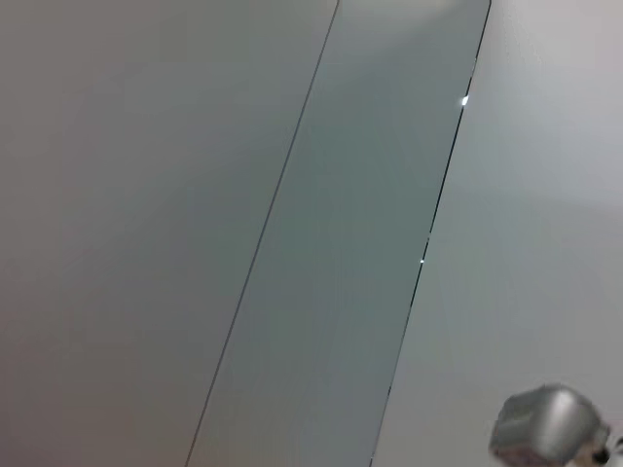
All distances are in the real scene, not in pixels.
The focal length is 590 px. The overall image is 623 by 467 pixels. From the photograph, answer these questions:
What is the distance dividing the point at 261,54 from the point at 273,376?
347 millimetres

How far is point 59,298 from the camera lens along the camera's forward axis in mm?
447

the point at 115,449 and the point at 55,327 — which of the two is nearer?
the point at 55,327

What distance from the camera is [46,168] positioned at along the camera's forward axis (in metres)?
0.43

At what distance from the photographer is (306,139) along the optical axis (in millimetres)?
672

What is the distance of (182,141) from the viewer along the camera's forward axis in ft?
1.73

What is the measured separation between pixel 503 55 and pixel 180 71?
688 mm

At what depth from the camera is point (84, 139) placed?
45.0 cm

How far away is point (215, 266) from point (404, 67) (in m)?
0.45

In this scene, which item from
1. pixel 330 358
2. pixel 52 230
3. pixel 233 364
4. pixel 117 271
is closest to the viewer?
pixel 52 230

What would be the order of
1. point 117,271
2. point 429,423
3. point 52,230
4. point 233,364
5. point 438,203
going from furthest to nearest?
point 438,203 > point 429,423 > point 233,364 > point 117,271 > point 52,230

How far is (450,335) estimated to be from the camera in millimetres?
896

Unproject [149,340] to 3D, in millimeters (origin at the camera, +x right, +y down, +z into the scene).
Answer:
(-135, 90, 517)

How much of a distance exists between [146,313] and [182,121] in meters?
0.17

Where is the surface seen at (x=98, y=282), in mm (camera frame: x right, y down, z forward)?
(-163, 37, 472)

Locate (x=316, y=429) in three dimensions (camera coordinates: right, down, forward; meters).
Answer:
(0.015, 0.245, 0.753)

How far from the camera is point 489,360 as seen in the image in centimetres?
85.4

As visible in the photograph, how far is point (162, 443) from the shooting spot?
1.779ft

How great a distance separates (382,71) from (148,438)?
0.54 metres

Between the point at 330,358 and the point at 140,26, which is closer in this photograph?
the point at 140,26

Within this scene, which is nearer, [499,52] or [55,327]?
[55,327]

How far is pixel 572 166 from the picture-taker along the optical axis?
0.89m

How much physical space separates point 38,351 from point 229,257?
20.2 cm
